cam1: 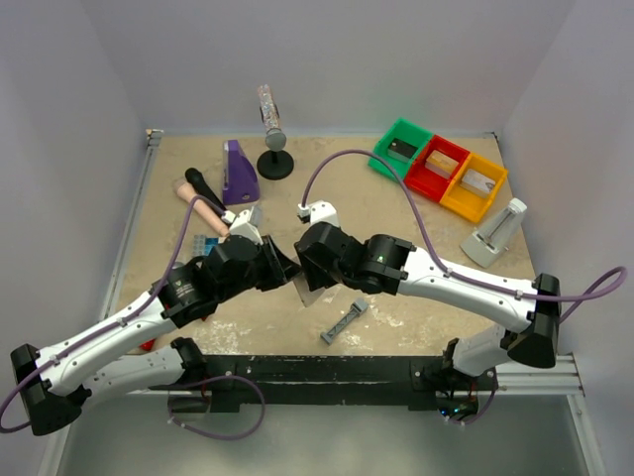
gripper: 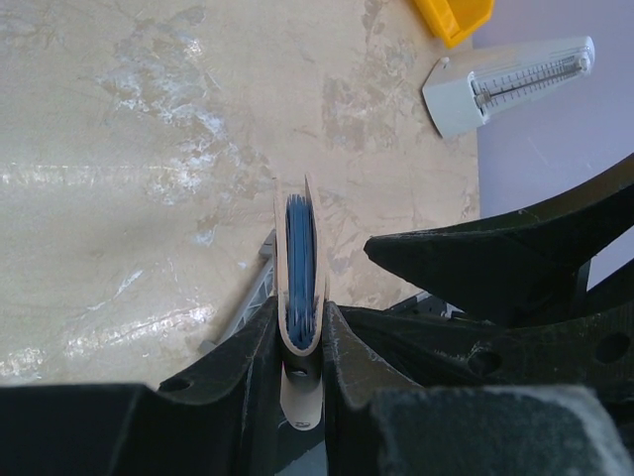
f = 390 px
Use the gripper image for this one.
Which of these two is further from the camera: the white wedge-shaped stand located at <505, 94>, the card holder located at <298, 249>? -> The white wedge-shaped stand
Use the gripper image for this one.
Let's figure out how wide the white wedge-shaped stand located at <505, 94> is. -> 8.9 centimeters
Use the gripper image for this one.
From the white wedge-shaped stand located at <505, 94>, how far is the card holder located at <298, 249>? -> 51.4 centimeters
